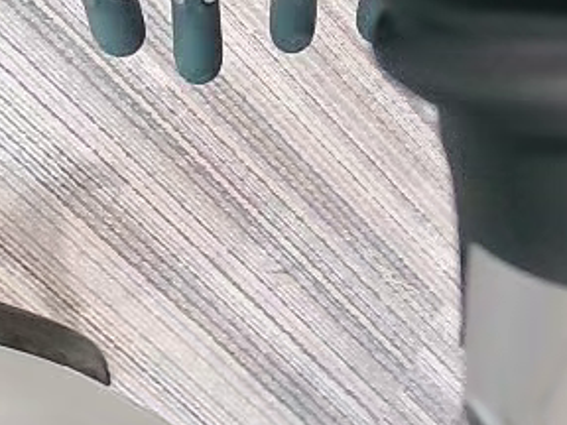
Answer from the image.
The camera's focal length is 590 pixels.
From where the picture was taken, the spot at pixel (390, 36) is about sixty-one millimetres away.
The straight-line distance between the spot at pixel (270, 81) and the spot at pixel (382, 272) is one hundred eighty-five millimetres.
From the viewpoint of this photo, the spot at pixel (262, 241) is four hundred sixty-eight millimetres away.
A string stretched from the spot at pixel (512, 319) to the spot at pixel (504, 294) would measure three millimetres.
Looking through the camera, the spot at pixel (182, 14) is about one hundred fifty-two millimetres away.
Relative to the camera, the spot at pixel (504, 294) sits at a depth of sixty-eight millimetres.
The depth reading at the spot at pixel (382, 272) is five hundred fifteen millimetres.
